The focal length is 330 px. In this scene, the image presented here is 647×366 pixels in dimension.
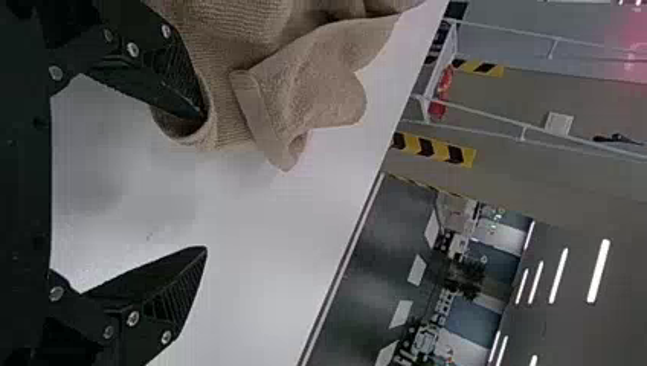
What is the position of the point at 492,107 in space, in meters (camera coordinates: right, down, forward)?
(1.038, -0.470, 2.091)

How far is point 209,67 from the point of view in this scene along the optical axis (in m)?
0.20

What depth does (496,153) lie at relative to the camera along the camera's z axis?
197.6cm

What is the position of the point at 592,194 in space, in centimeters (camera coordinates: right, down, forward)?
(141.5, 6.9, 175.7)

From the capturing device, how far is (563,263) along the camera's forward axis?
7214 mm

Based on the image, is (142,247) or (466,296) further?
(466,296)

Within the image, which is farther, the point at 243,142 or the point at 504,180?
the point at 504,180

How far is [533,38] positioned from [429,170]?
105.8 centimetres

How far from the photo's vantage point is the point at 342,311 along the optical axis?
3287mm

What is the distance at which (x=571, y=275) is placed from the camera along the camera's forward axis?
6454 millimetres

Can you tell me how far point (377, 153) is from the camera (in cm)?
49.5

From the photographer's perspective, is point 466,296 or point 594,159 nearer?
point 594,159

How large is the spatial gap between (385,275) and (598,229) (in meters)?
2.73

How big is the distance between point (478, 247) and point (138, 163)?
40.308ft

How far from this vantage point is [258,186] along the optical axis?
28.0cm

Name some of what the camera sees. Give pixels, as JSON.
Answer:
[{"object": "towel", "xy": [305, 84]}]

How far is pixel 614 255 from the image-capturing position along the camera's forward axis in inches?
189.48

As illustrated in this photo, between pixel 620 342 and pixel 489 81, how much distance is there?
384.8 cm
